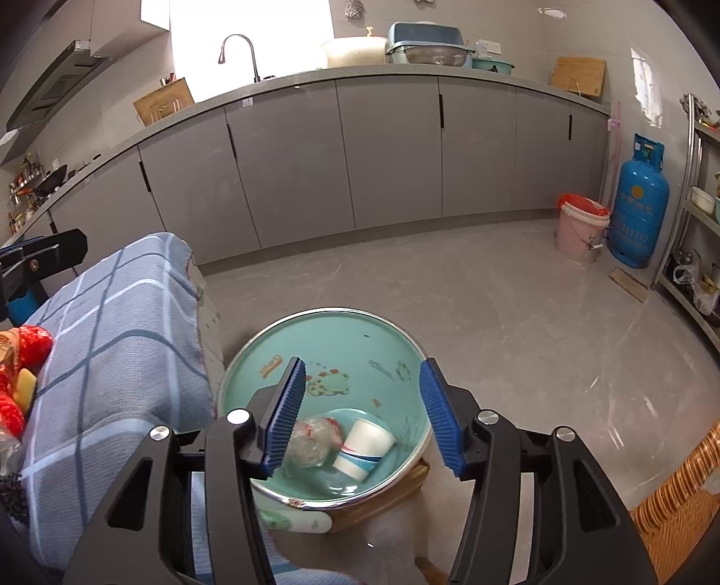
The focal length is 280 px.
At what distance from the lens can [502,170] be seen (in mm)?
1094

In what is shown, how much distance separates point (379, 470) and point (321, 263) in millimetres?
925

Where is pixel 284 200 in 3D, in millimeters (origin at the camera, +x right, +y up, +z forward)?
(-310, 387, 1054)

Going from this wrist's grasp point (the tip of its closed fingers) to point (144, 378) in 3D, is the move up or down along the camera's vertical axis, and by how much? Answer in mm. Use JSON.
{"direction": "down", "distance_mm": 26}

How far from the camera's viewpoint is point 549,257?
1.028 m

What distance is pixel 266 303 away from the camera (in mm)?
1009

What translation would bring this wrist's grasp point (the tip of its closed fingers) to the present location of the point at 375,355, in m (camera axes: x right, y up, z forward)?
(0.017, -0.039, 0.217)

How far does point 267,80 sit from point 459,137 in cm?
79.7

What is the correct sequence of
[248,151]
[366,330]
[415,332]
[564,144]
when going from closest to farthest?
[366,330] < [415,332] < [248,151] < [564,144]

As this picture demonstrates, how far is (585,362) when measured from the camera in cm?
61.9

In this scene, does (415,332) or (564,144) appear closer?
(415,332)

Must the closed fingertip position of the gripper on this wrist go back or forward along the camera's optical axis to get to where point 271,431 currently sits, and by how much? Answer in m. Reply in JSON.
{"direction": "back", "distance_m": 0.060}

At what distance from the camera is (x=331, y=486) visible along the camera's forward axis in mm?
324

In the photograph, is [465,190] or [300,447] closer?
[300,447]

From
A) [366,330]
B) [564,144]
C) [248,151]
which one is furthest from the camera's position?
[564,144]

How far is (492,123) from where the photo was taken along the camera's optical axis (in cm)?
94.3

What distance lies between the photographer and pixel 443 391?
3.46 inches

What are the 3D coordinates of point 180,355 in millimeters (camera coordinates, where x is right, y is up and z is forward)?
(-176, -58, 226)

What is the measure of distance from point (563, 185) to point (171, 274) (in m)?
1.737

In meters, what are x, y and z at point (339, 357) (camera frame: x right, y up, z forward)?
(-0.028, -0.084, 0.373)

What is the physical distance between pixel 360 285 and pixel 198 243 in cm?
76.1

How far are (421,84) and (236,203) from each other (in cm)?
88.3

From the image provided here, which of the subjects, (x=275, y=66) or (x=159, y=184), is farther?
(x=275, y=66)

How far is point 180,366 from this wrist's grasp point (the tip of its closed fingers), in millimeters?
189

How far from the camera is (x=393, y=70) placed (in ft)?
2.540

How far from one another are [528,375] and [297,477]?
63.9 cm

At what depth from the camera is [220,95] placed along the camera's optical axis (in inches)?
28.45
